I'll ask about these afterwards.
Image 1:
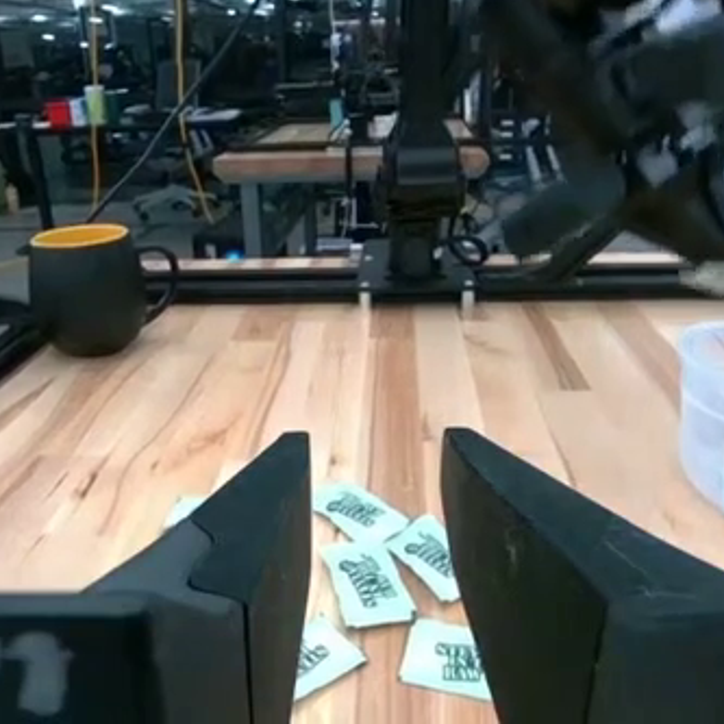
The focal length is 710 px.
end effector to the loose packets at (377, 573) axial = 19.7 cm
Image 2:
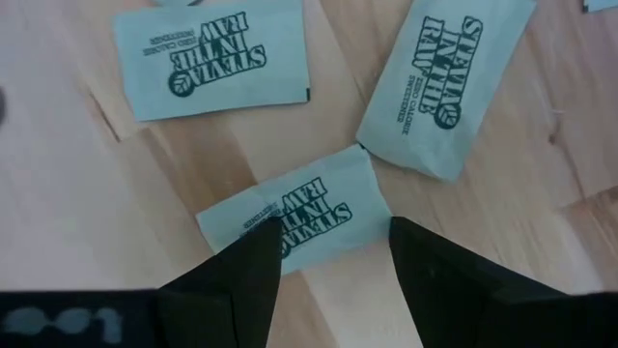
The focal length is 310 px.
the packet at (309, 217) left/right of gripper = left
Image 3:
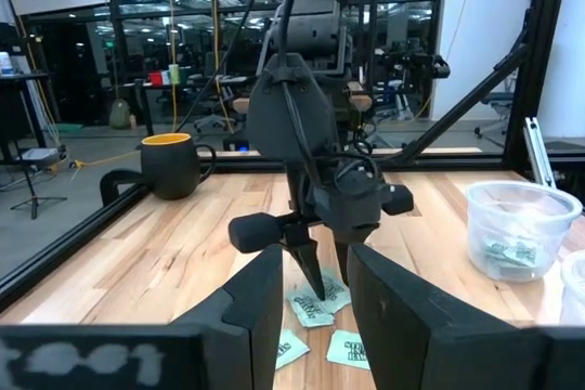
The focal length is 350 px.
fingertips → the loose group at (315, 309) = 25.9 cm
